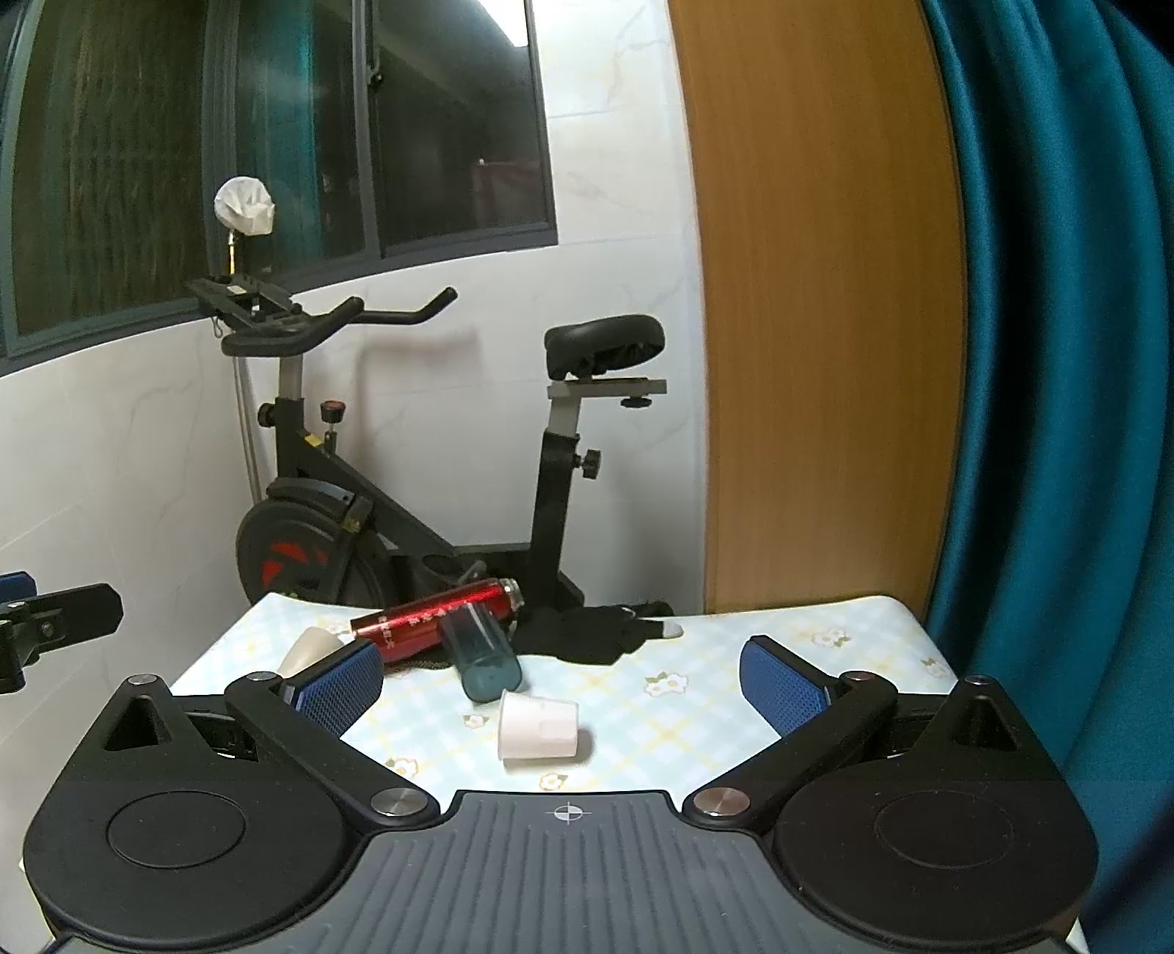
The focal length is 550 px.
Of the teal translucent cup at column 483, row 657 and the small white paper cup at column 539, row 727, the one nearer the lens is the small white paper cup.
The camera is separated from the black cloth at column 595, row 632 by 61 cm.
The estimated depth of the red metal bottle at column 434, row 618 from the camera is 58 cm.
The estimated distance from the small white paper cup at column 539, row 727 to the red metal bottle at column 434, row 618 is 21 cm.
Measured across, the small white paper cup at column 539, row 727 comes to 7 cm.
